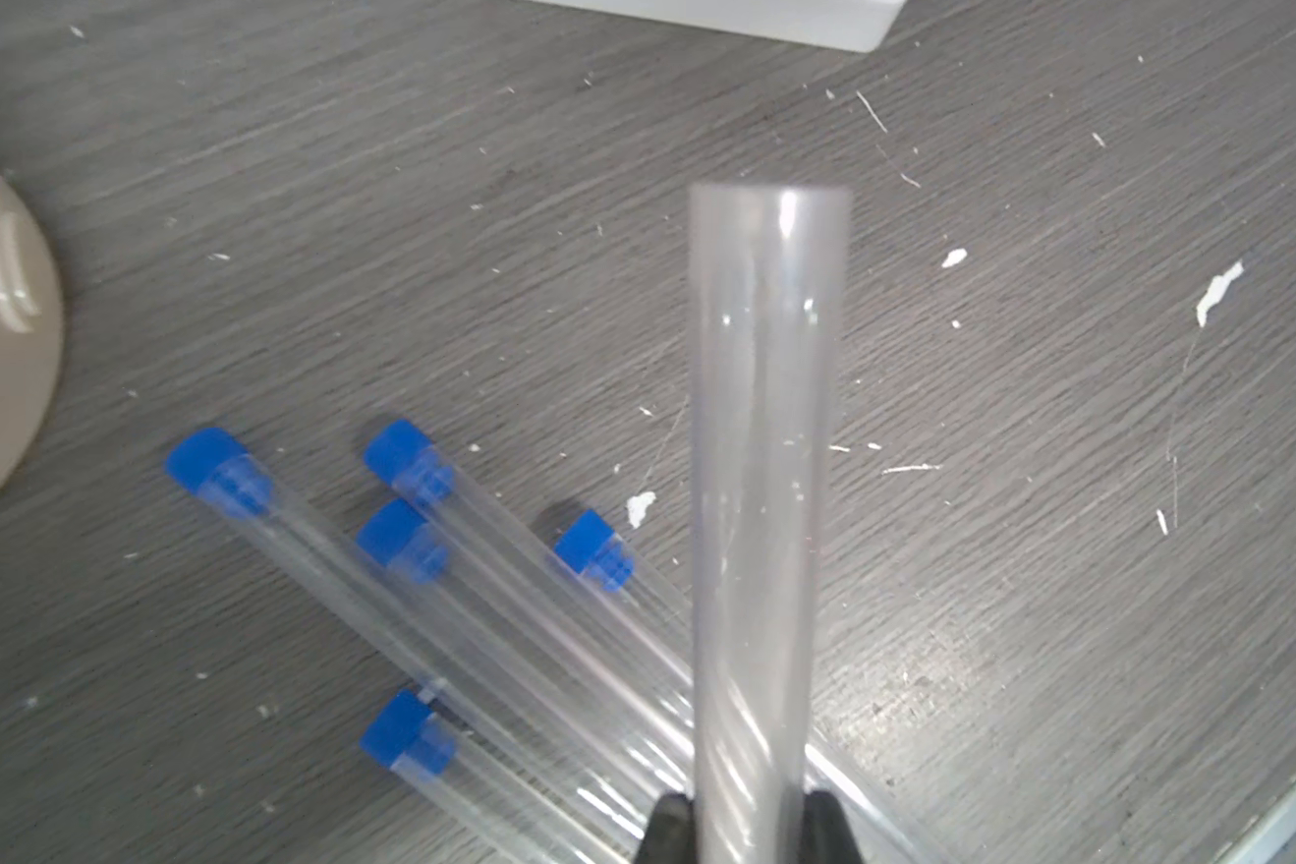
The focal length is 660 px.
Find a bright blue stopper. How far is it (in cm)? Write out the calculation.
Location: (399, 542)
Endpoints: (374, 515), (436, 577)
Size in pixels = sqrt((436 - 374)^2 + (577 - 515)^2) = 88 px
Actual size: about 2.2 cm
Depth = focal length * actual size / size in pixels = 660 * 2.2 / 88 = 16.5 cm
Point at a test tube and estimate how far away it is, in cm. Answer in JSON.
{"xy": [543, 829], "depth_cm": 17.8}
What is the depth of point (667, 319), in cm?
20.7
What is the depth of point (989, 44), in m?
0.252
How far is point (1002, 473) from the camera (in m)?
0.226
